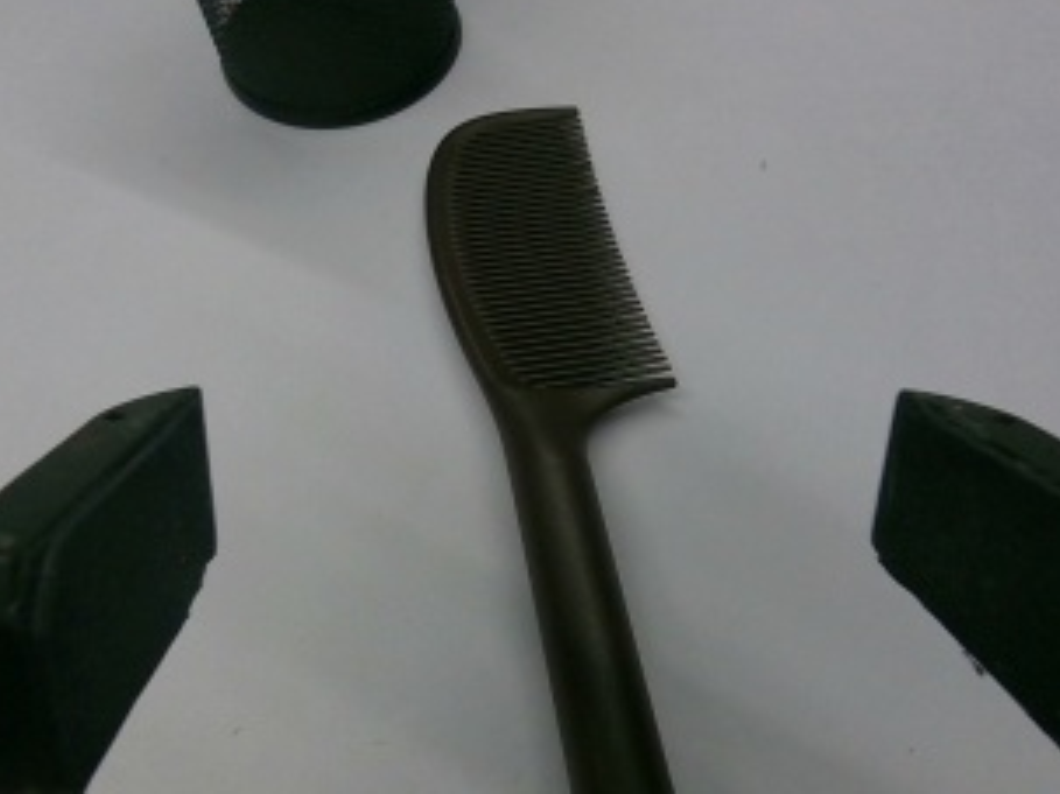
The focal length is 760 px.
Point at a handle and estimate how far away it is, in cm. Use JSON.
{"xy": [606, 722], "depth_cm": 14.6}
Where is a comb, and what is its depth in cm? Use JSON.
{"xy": [550, 323], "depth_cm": 19.6}
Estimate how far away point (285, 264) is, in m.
0.21
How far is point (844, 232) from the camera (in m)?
0.21
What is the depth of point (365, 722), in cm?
15.6
